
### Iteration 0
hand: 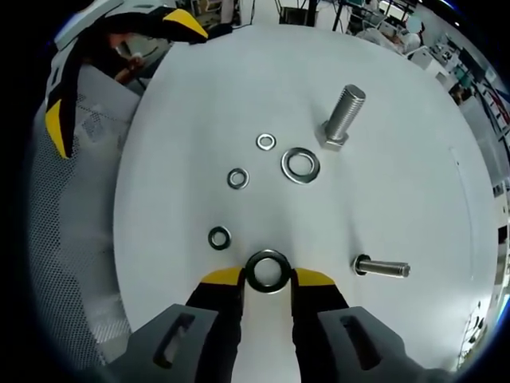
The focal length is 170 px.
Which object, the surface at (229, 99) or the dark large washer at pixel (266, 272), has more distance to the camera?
surface at (229, 99)
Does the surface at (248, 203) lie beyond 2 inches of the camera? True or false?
true

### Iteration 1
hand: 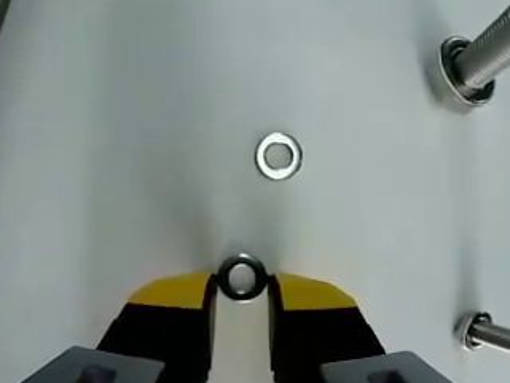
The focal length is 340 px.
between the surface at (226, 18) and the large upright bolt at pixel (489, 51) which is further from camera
surface at (226, 18)
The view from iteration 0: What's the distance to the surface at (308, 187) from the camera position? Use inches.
5.5
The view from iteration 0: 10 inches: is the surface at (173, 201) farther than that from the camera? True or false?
false
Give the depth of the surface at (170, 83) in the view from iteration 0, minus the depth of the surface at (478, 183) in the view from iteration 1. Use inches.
2.0
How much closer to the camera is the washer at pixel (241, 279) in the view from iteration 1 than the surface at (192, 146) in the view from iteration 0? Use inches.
1.0
